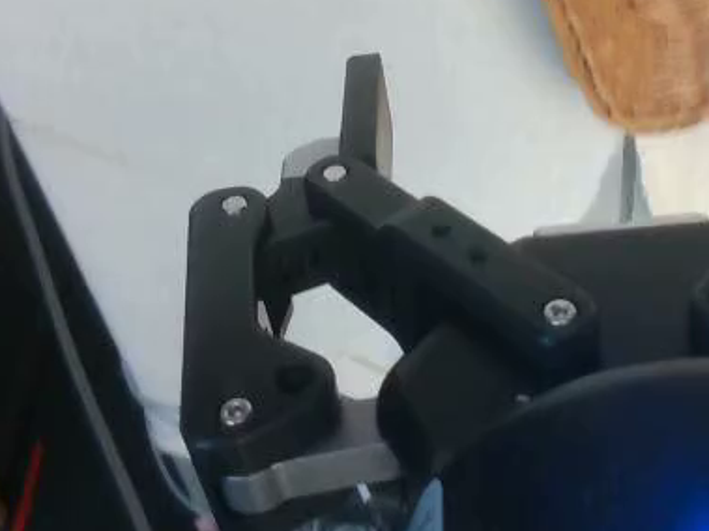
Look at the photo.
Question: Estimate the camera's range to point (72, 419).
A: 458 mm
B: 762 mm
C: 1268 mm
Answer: C

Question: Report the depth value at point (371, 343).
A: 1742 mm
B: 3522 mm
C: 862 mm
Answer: C

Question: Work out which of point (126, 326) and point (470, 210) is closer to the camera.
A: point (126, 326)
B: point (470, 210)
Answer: B

